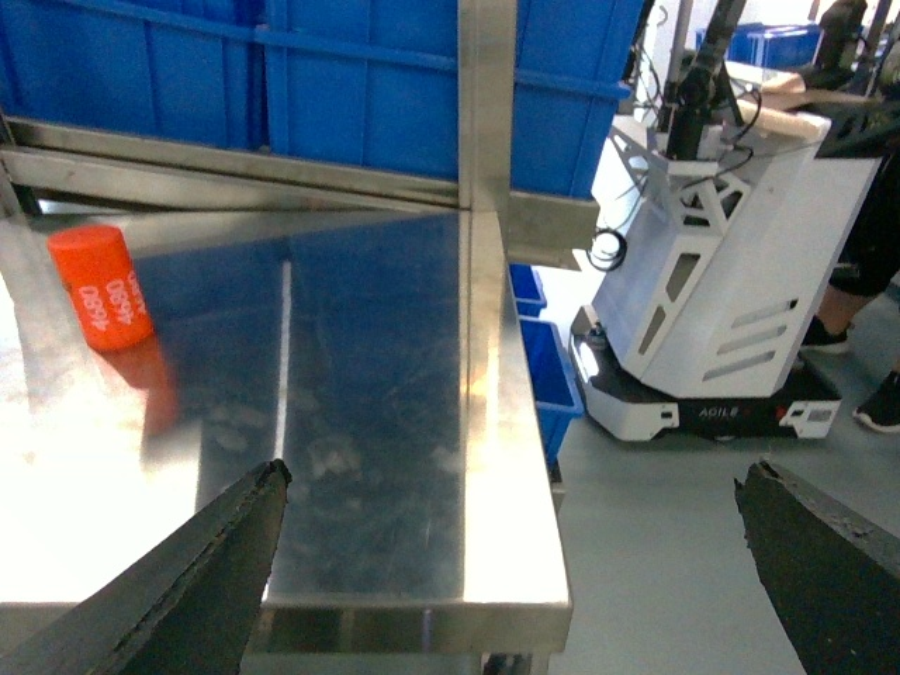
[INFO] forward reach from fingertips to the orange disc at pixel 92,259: 29 centimetres
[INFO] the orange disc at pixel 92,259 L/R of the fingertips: Left
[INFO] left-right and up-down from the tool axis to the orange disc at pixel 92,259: 27 centimetres left, then 7 centimetres down
